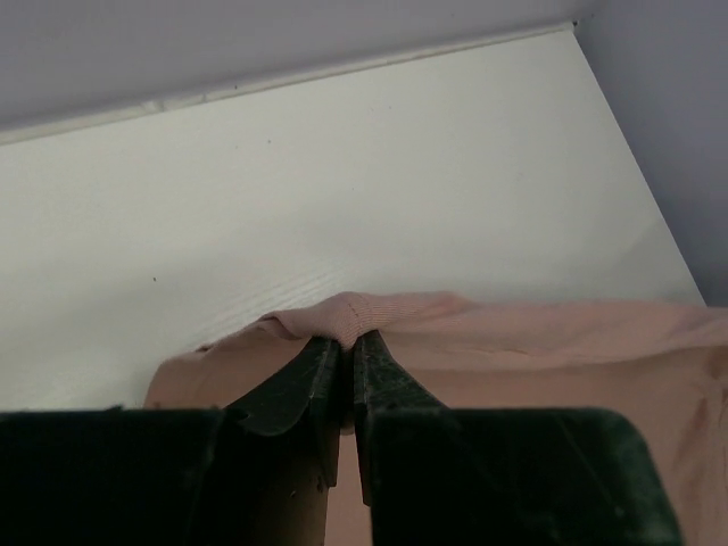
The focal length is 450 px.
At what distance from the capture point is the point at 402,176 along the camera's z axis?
36.4 cm

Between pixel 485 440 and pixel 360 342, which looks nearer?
pixel 485 440

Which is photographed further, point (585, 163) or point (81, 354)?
point (585, 163)

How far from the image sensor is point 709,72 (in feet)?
1.663

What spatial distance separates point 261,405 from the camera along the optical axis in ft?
0.255

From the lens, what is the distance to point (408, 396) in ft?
0.271

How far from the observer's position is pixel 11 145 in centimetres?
23.7

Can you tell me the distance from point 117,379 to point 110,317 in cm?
3.3

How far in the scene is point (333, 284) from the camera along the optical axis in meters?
0.312

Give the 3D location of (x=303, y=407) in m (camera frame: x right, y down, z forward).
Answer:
(-0.011, 0.022, 0.076)

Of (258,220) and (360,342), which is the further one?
(258,220)

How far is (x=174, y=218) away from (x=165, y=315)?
6.0 centimetres

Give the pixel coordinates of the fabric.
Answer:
(535, 353)

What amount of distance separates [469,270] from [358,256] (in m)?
0.105

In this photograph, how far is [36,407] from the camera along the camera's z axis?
216mm

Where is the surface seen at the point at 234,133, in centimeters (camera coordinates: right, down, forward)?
(-9.0, -9.9, 30.1)

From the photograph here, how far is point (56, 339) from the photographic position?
227mm

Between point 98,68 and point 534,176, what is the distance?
14.92 inches
